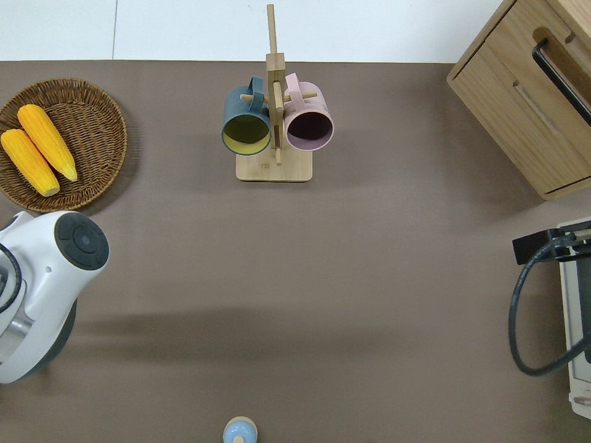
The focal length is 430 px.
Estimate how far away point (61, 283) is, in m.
0.428
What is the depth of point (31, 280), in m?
0.426
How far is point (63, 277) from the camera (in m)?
0.428
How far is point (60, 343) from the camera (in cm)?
44.0
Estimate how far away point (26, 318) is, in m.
0.407
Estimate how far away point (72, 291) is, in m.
0.441
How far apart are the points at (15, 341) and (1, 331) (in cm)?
1.5
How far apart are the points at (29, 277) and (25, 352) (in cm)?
7.3
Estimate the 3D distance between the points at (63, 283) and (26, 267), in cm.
4.4
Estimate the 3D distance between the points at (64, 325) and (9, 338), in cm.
5.7
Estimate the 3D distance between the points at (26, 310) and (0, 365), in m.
0.053
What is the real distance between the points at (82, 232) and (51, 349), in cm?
12.2
